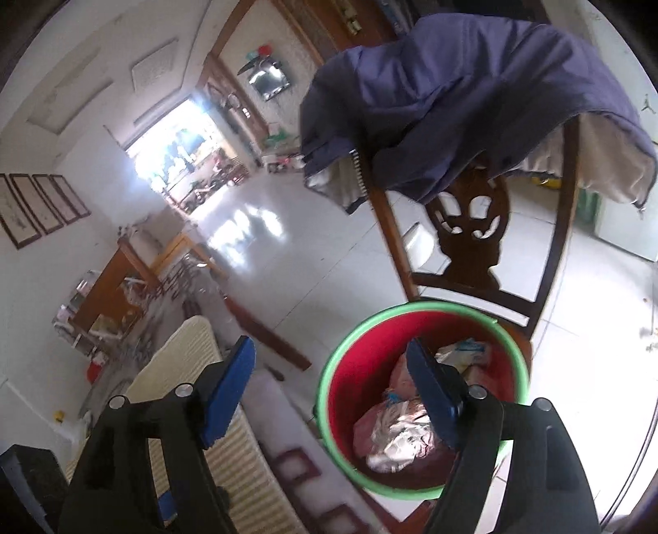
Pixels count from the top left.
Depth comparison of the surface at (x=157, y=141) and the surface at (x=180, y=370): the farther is the surface at (x=157, y=141).
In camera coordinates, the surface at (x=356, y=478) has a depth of 20.1 cm.
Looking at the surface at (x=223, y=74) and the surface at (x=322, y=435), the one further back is the surface at (x=223, y=74).
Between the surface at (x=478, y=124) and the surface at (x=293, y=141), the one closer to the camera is the surface at (x=478, y=124).
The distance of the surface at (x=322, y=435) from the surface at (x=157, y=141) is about 563.0 cm.
